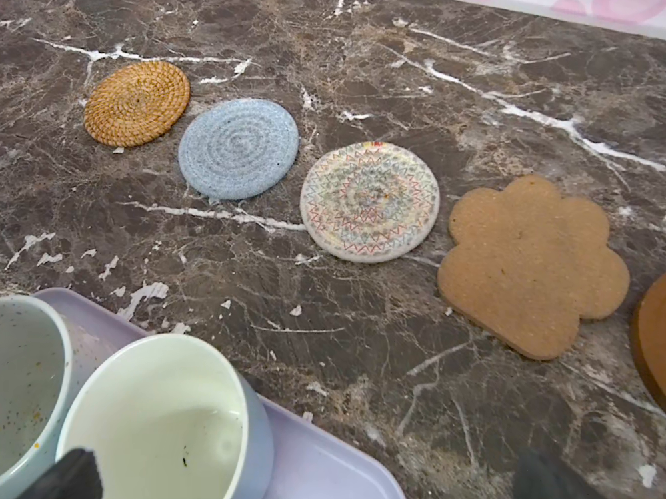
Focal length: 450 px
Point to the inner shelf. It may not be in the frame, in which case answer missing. missing
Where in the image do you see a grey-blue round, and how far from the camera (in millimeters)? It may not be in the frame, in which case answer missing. (239, 147), 394 millimetres
